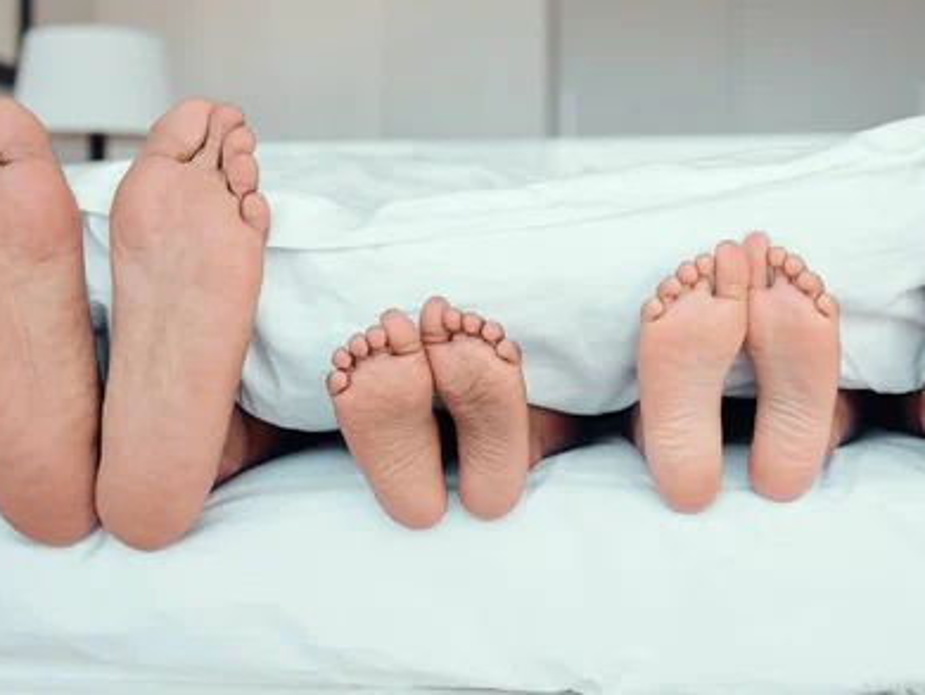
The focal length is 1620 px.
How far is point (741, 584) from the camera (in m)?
1.247
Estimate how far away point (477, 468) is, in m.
1.236
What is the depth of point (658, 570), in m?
1.253
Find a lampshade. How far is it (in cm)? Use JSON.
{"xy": [93, 79], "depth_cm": 322.7}
